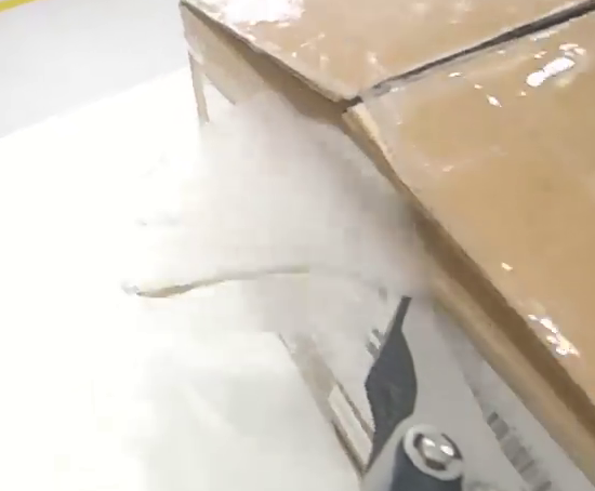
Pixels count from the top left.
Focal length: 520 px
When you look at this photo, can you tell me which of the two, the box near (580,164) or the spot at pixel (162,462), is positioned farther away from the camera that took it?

That would be the spot at pixel (162,462).

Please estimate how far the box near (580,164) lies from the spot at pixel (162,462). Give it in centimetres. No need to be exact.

Straight line: 22 cm.

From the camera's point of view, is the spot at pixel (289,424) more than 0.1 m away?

yes

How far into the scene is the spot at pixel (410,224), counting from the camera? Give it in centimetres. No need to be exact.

Close to 13 cm.

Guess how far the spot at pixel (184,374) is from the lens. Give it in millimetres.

Estimated at 283 mm.

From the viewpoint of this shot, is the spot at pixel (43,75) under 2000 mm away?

yes

